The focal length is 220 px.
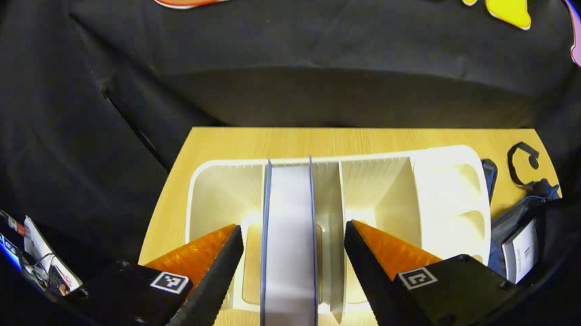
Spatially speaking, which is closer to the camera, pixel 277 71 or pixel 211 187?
pixel 211 187

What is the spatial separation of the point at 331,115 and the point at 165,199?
1.334 ft

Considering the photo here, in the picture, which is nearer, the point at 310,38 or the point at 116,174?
the point at 310,38

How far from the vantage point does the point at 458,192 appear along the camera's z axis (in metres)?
0.201

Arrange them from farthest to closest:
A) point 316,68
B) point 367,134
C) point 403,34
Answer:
point 367,134
point 316,68
point 403,34

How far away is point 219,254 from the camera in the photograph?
107mm

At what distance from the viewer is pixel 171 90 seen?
1.416 feet

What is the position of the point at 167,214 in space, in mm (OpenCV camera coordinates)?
(-250, 130, 381)

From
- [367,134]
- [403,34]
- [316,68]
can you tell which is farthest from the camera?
[367,134]

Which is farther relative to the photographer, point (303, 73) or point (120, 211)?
point (120, 211)

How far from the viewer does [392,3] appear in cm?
20.1

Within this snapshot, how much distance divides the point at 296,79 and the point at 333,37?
114 millimetres

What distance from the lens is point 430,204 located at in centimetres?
20.7

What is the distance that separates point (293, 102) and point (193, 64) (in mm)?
227

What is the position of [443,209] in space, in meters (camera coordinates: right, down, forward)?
(0.178, 0.070, 0.204)

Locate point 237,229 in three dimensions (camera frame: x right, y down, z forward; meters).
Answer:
(-0.037, 0.055, 0.144)

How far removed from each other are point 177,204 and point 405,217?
0.408 m

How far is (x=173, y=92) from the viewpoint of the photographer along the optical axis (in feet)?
1.438

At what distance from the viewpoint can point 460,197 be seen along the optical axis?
0.199 m

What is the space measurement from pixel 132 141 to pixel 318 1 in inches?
25.90

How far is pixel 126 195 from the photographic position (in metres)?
0.563

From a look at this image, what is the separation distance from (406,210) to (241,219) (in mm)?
246

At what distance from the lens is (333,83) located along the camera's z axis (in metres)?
0.351
